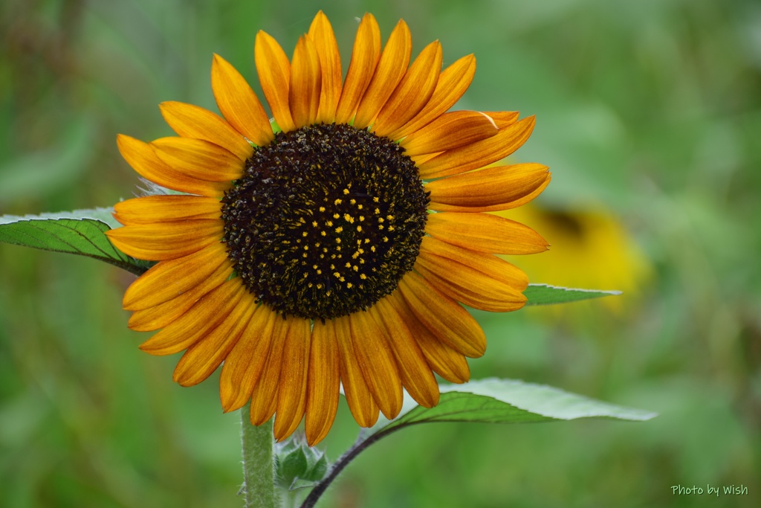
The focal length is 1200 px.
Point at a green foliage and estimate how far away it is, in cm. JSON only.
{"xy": [560, 294], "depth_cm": 28.9}
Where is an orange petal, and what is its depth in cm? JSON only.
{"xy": [321, 382], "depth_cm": 29.6}
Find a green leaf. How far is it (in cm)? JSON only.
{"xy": [510, 405], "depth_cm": 28.6}
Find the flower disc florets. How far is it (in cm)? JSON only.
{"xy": [325, 220], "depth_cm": 30.9}
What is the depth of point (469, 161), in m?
0.299
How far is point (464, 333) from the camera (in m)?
0.299
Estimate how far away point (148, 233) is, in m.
0.272
